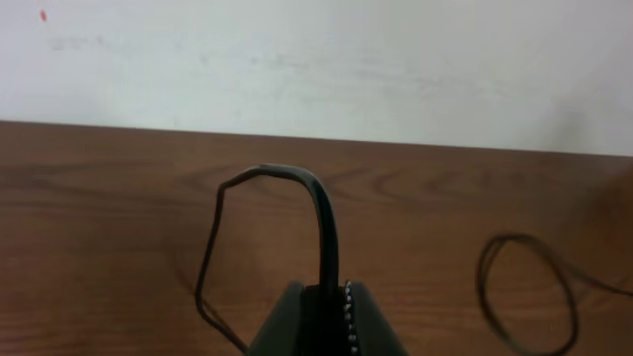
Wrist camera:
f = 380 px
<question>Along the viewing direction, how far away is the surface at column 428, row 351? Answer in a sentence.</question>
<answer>The z-distance from the camera to the surface at column 428, row 351 is 18.9 inches.</answer>
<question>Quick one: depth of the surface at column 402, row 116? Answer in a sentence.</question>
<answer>From where the picture was taken, the surface at column 402, row 116 is about 26.7 inches away.</answer>
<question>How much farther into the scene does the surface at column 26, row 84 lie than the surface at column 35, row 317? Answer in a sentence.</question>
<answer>Relative to the camera, the surface at column 26, row 84 is deeper than the surface at column 35, row 317 by 4.2 inches.</answer>
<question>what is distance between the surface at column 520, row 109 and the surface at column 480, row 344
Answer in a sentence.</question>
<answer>The straight-line distance between the surface at column 520, row 109 and the surface at column 480, row 344 is 17.8 inches.</answer>
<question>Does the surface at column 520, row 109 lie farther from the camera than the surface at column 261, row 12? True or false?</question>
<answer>True.</answer>
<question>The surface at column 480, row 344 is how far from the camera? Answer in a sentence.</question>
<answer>As far as I can tell, the surface at column 480, row 344 is 19.9 inches from the camera.</answer>
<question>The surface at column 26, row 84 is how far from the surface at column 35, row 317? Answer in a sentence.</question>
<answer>The surface at column 35, row 317 and the surface at column 26, row 84 sit about 11.8 inches from each other.</answer>
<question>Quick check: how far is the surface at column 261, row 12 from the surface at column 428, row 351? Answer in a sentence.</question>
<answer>The real-world distance between the surface at column 261, row 12 and the surface at column 428, row 351 is approximately 18.9 inches.</answer>
